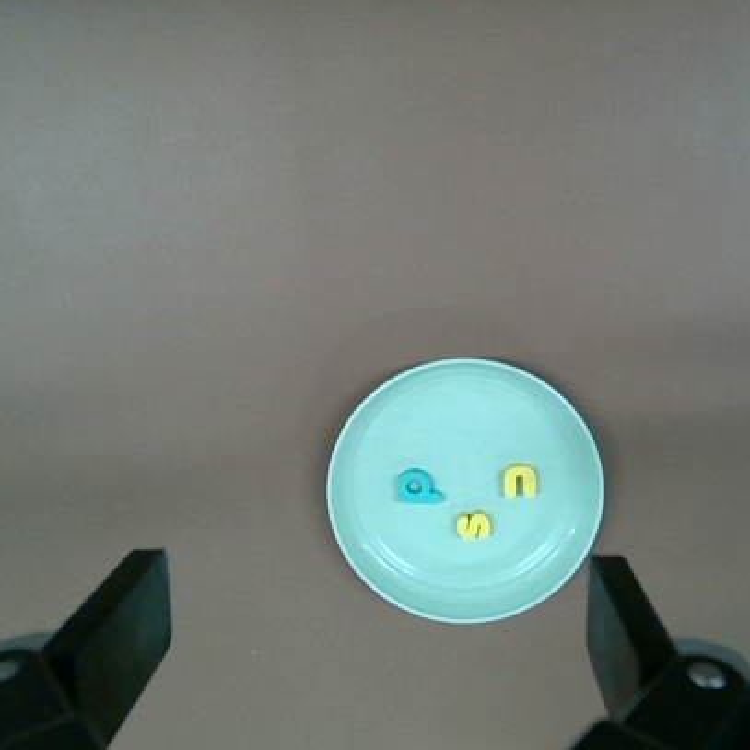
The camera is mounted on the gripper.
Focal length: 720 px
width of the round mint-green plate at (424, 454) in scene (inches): 8
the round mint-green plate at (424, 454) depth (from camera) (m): 0.53
